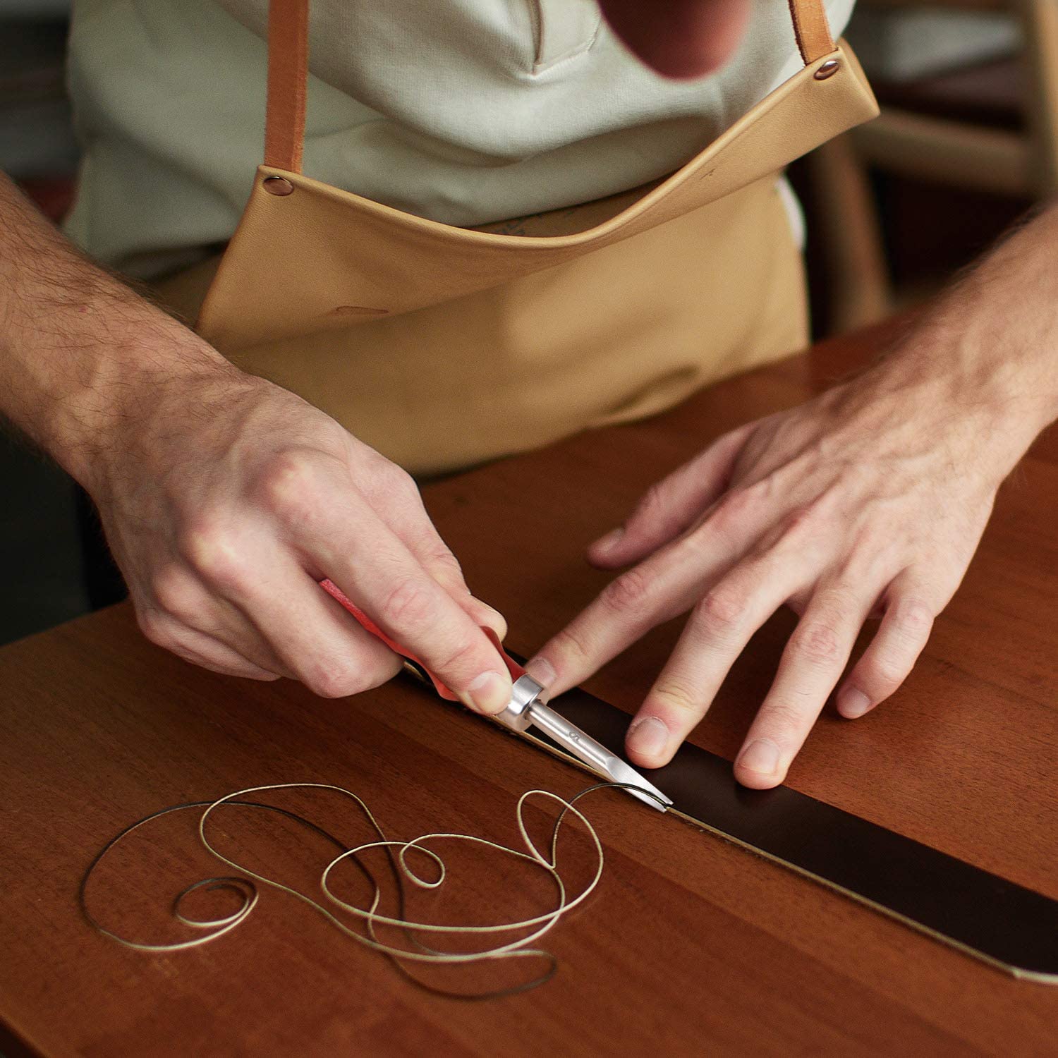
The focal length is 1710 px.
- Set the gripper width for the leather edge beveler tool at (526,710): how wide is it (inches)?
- ~0.7in
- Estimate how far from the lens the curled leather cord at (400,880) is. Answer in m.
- ~0.557m
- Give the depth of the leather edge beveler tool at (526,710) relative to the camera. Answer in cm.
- ~60.6cm
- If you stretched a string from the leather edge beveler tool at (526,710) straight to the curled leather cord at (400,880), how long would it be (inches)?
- ~3.2in
